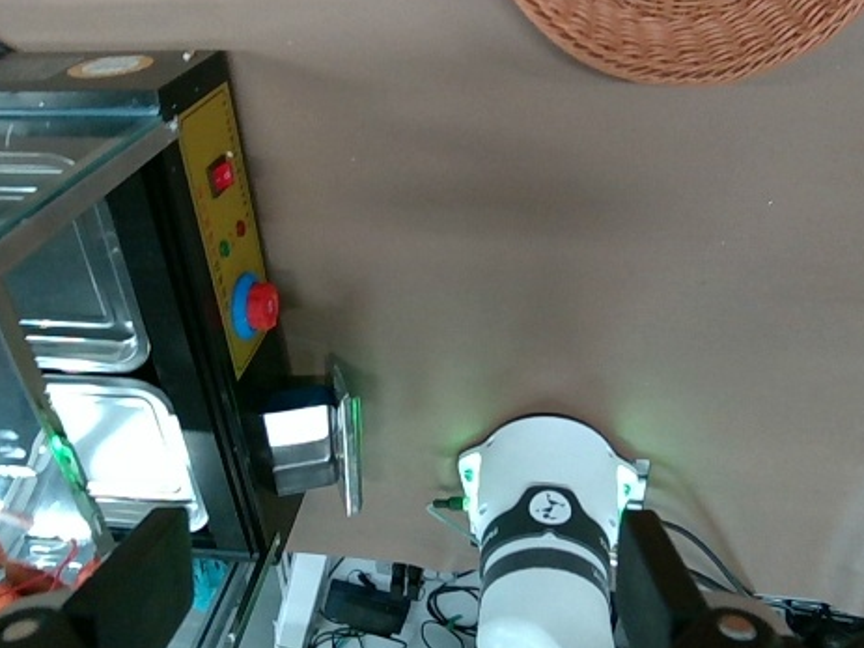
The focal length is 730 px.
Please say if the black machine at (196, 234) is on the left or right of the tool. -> Left.
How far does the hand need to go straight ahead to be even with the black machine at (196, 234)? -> 38.3 centimetres.
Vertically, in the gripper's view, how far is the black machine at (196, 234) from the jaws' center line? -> 2.9 centimetres up.
